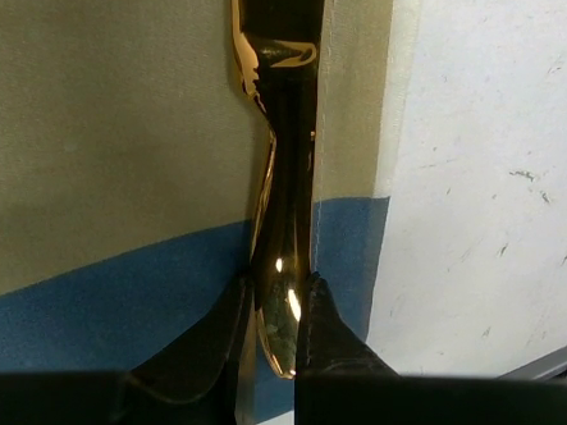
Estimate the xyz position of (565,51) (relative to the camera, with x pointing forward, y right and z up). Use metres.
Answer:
(0.153, 0.087, 0.050)

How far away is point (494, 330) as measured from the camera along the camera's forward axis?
240 millimetres

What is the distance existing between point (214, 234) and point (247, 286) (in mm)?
16

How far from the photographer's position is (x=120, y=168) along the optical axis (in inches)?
4.35

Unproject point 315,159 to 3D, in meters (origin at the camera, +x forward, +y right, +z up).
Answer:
(0.130, 0.008, 0.014)

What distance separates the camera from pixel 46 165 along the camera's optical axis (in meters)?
0.103

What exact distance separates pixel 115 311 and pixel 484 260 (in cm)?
14.3

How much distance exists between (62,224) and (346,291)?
91 mm

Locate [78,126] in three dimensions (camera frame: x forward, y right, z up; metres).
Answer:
(0.102, -0.041, 0.017)

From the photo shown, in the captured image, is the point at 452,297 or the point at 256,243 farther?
the point at 452,297

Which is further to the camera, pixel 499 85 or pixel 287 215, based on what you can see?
pixel 499 85

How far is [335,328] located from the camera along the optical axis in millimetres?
100

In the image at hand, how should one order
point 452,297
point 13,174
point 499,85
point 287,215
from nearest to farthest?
point 13,174 → point 287,215 → point 499,85 → point 452,297

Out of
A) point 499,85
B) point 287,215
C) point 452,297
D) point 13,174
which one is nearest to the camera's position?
point 13,174

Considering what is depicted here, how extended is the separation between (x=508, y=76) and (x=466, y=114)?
0.054 feet

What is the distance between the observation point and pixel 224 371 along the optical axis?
0.078 meters

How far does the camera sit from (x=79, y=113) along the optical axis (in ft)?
0.330

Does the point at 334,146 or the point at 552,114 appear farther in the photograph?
the point at 552,114

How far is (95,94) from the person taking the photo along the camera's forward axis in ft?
0.328

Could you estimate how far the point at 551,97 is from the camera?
16.2 centimetres

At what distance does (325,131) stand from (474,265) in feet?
0.348

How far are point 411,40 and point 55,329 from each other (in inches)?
4.46

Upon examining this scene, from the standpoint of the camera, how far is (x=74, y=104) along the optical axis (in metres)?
0.099
